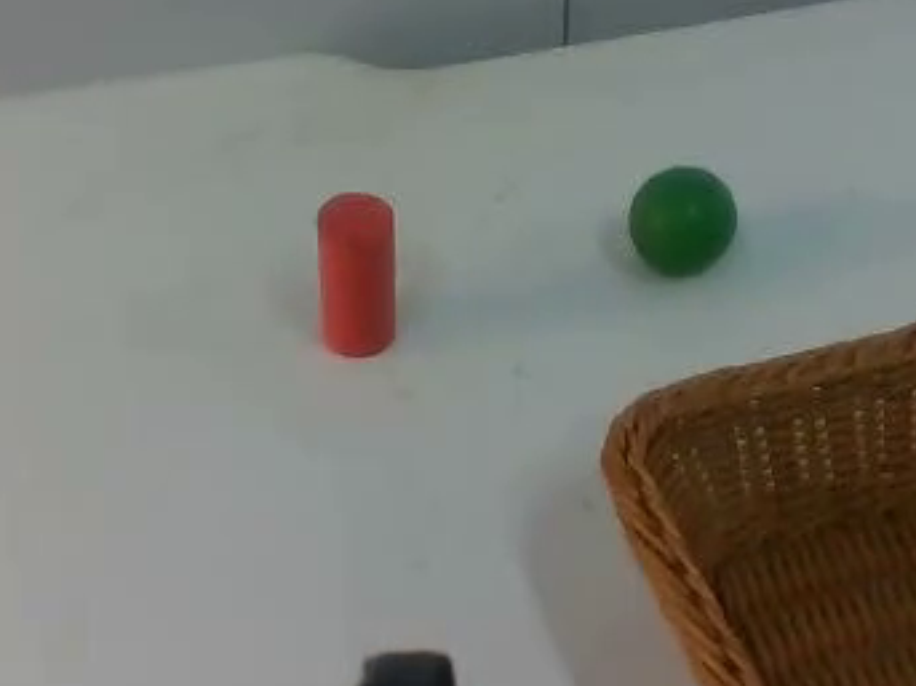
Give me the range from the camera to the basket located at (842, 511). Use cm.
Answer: Looks like 57.9 cm.
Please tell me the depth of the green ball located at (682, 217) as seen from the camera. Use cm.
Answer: 66.7 cm, roughly.
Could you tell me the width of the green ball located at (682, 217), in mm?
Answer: That'd be about 45 mm.
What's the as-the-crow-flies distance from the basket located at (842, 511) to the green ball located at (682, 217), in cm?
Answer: That's roughly 14.7 cm.
